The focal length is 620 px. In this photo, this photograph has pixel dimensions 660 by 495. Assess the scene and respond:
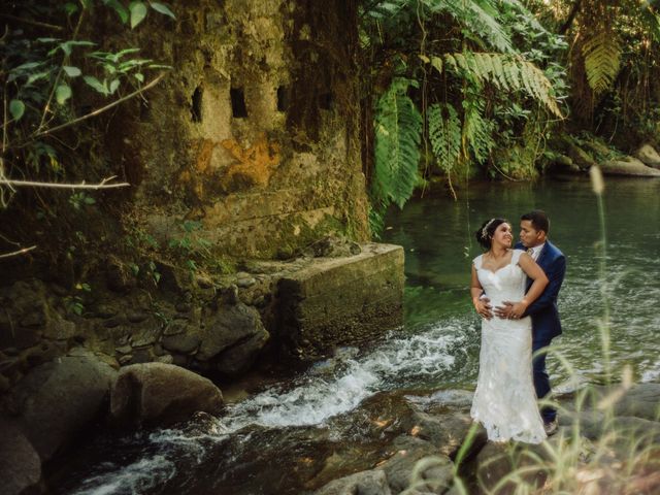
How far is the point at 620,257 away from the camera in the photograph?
34.0 feet

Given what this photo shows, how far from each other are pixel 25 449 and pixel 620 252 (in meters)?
9.81

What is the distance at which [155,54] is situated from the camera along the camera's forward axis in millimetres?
5113

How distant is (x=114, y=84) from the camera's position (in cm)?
373

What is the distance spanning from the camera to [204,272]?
5.51 metres

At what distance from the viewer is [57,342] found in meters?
4.51

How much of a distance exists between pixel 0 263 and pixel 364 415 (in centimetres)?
299

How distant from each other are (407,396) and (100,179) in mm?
3164

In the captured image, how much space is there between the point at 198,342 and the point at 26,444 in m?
1.64

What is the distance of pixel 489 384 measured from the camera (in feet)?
14.4

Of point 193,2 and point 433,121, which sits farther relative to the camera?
point 433,121

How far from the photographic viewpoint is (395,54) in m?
7.88

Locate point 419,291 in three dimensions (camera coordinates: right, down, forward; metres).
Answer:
(1.27, 0.63, 8.87)

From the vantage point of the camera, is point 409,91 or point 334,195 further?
point 409,91

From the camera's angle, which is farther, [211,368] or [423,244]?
[423,244]

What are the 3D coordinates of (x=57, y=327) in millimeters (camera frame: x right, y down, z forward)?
(-1985, 582, 4520)

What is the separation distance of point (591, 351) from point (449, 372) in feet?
5.46

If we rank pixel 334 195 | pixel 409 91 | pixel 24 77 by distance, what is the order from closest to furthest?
pixel 24 77 → pixel 334 195 → pixel 409 91

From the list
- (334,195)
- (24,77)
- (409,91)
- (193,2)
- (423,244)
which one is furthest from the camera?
(423,244)

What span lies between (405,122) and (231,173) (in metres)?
2.74

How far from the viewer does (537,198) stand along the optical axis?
16859mm

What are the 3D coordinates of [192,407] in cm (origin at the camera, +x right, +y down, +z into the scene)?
(-107, 125, 484)

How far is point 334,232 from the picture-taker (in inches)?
268
